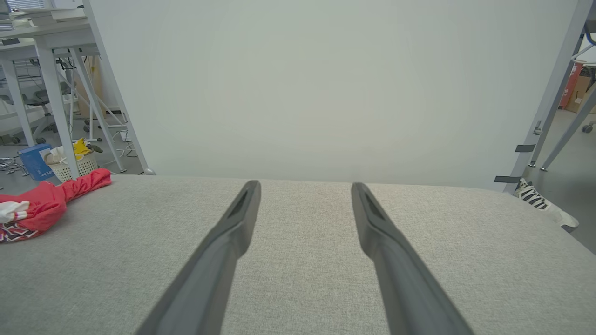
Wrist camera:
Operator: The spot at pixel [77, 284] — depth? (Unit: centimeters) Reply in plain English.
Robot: The spot at pixel [77, 284] sits about 27.1 cm away.
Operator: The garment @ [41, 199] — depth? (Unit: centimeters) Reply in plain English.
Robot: The garment @ [41, 199] sits about 37.8 cm away.
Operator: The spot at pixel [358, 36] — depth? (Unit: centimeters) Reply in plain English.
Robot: The spot at pixel [358, 36] sits about 52.3 cm away.
